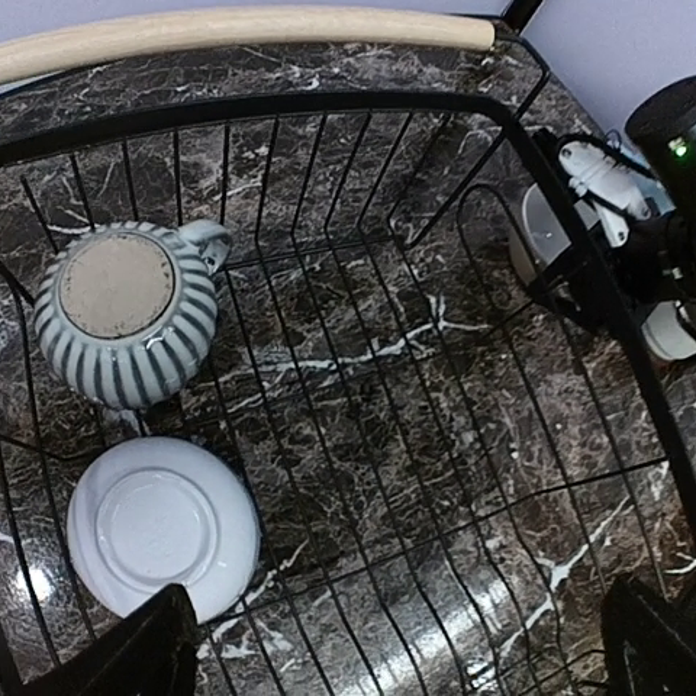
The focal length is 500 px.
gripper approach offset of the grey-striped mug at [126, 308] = 13.6 centimetres
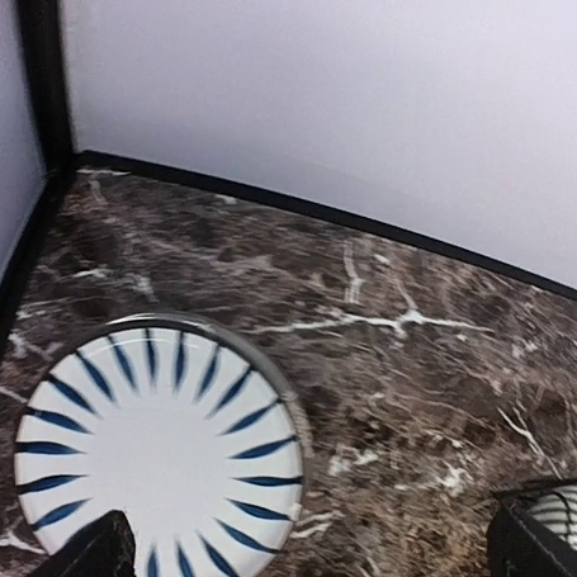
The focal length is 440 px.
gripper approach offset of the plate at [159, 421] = 17.1 centimetres
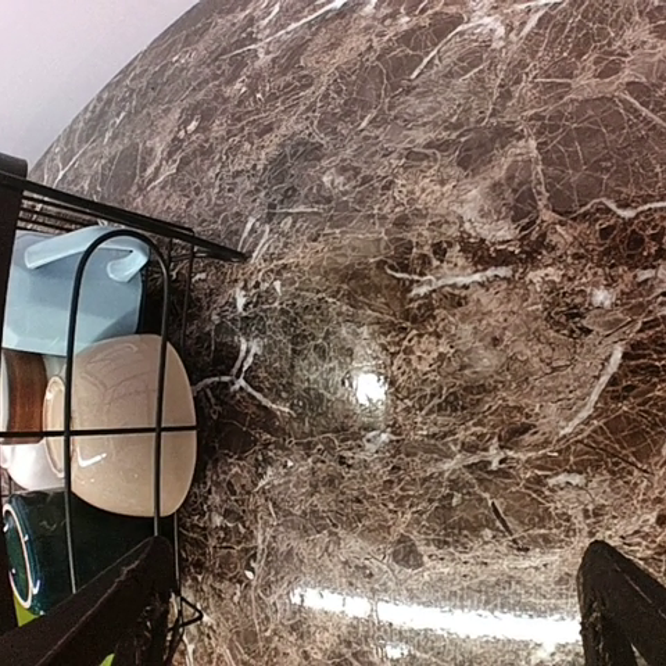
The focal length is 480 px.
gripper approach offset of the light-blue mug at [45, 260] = 15.9 centimetres
